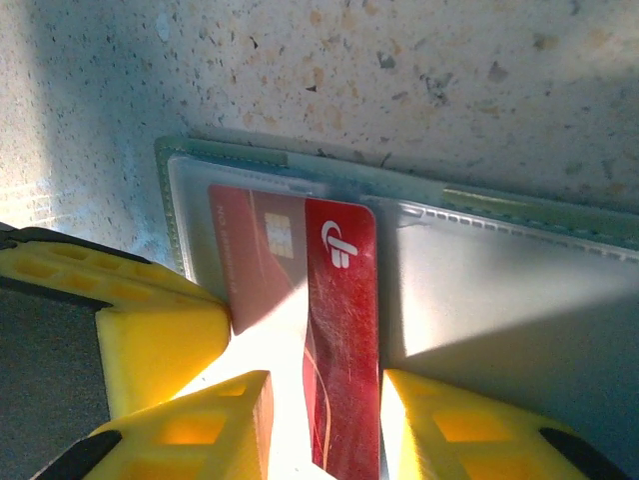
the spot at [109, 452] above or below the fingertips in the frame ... below
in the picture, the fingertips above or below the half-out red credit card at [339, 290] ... below
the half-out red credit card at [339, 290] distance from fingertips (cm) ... 2.5
